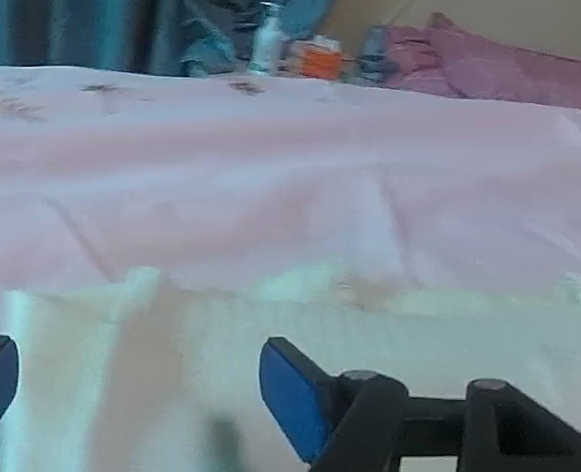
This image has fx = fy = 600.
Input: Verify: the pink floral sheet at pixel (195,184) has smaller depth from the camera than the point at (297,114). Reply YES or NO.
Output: YES
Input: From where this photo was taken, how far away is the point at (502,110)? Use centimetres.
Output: 48.7 centimetres
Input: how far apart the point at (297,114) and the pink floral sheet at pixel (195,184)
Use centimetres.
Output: 11.3 centimetres
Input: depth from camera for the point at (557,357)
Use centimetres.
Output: 26.6 centimetres
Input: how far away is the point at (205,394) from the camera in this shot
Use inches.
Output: 8.1 inches
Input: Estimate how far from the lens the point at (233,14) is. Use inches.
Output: 55.3 inches
